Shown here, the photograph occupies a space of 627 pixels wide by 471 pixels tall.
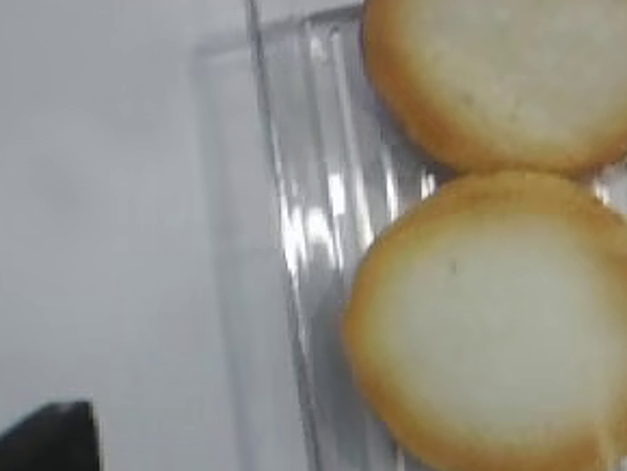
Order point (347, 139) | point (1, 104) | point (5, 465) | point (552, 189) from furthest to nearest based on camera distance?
1. point (1, 104)
2. point (347, 139)
3. point (552, 189)
4. point (5, 465)

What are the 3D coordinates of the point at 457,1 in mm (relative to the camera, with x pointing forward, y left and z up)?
(303, -41, 67)

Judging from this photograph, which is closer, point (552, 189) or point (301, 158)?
point (552, 189)

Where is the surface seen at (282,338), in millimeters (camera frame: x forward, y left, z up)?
(349, 10, -34)

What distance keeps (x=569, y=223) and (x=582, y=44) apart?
2.06 inches

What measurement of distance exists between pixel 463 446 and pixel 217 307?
101mm

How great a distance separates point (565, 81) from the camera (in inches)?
12.02

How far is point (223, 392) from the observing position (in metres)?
0.35

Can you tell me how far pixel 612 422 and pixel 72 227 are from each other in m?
0.20

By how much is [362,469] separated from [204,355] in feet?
0.21

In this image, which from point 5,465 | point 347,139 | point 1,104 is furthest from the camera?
point 1,104

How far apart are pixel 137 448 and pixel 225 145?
0.11 meters

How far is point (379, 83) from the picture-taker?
0.32 metres

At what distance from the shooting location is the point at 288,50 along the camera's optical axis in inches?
14.37

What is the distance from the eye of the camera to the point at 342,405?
34.0 centimetres

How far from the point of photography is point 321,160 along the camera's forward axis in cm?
35.5

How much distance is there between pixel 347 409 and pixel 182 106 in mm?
119

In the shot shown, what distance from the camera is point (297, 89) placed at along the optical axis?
36.2 centimetres

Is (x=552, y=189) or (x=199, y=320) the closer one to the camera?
(x=552, y=189)

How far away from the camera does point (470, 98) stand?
0.31 meters

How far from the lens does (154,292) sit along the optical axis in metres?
0.36

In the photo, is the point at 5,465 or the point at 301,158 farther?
the point at 301,158

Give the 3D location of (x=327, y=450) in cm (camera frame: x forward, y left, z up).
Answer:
(34.0, -0.5, -6.9)
